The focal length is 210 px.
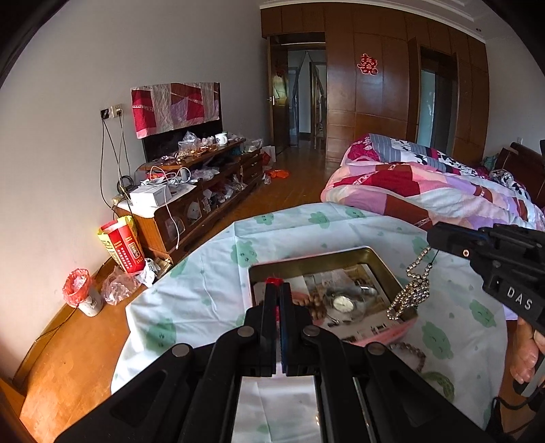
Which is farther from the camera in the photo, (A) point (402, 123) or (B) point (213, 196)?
(A) point (402, 123)

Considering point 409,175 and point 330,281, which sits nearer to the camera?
point 330,281

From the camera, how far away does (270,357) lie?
2.68 inches

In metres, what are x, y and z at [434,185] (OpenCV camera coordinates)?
(0.652, -0.203, 0.656)

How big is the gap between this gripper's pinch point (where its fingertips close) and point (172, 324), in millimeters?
198

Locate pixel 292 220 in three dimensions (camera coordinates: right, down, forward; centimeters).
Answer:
(3.8, -3.0, 44.8)

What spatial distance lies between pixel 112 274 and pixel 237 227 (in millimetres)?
1082

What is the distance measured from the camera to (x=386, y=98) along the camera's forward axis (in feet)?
6.956

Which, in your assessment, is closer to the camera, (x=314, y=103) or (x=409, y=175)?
(x=409, y=175)

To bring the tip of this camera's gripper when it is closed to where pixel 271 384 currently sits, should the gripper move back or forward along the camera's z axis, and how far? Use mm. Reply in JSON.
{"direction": "forward", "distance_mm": 58}

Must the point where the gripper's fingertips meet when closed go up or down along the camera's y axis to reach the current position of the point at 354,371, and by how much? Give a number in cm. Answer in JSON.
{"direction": "down", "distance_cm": 1.7}

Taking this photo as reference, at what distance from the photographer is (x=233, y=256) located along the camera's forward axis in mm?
362

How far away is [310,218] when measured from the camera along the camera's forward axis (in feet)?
1.494

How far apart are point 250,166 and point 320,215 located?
1.611 meters

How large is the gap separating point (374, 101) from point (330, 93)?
2.069 ft

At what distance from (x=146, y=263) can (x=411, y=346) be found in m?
1.359

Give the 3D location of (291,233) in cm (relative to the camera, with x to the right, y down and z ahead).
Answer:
(3.3, -0.3, 41.1)

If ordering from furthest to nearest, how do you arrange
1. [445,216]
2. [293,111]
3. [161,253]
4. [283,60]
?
[293,111]
[283,60]
[161,253]
[445,216]

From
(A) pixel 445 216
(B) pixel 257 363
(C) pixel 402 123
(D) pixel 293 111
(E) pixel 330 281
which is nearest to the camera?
(B) pixel 257 363

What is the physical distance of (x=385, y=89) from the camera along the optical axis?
80.75 inches

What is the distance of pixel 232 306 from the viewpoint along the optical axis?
0.281 metres

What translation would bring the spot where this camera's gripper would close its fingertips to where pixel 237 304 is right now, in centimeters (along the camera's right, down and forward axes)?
(-5.2, 6.5, 15.4)

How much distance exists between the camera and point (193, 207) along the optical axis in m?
1.319

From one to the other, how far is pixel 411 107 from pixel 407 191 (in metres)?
2.397

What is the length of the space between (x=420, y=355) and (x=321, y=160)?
3.277 metres

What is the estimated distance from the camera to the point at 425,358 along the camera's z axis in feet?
0.602

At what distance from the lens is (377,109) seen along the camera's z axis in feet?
7.447
